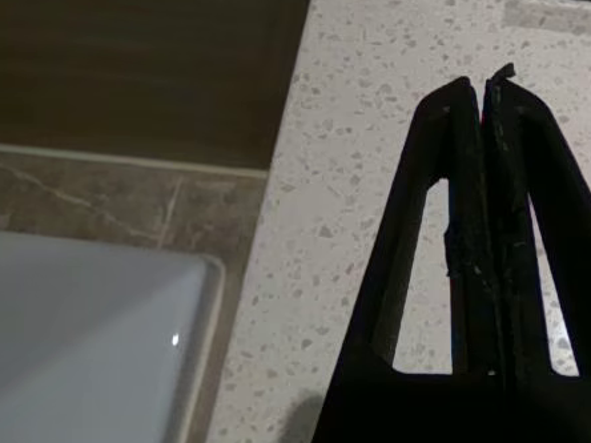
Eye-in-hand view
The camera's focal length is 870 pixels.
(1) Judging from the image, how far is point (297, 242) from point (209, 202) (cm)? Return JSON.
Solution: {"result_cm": 30.8}
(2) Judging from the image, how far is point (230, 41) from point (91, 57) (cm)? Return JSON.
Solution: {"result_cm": 9.7}
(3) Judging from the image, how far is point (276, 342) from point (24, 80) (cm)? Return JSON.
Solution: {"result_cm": 33.9}
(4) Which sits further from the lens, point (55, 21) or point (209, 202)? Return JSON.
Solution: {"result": "point (209, 202)"}
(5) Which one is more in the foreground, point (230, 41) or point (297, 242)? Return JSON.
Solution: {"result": "point (297, 242)"}
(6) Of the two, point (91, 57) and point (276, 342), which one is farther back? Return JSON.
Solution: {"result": "point (91, 57)"}
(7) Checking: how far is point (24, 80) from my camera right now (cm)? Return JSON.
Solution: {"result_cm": 58.1}
